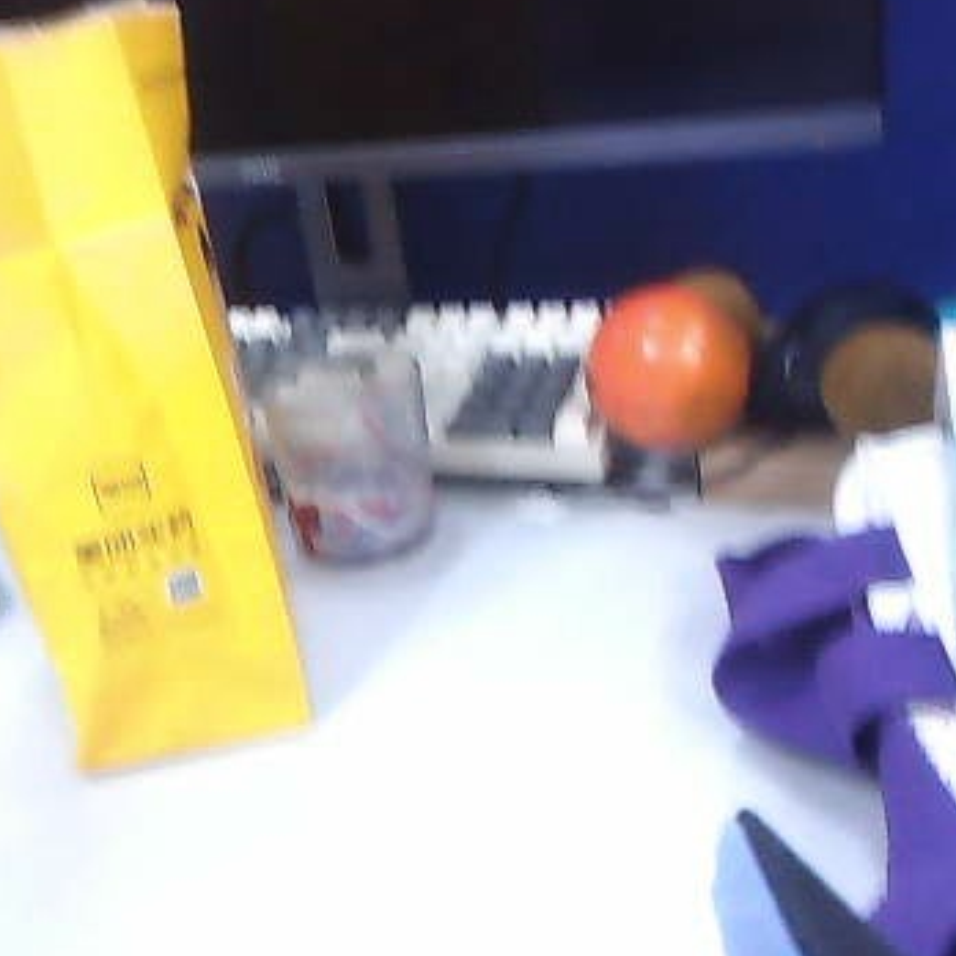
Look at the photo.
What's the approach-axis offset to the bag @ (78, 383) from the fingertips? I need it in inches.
Roughly 12.0 in

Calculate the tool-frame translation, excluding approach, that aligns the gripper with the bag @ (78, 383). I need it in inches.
Left by 3.8 in, down by 6.2 in

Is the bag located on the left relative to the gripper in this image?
Yes

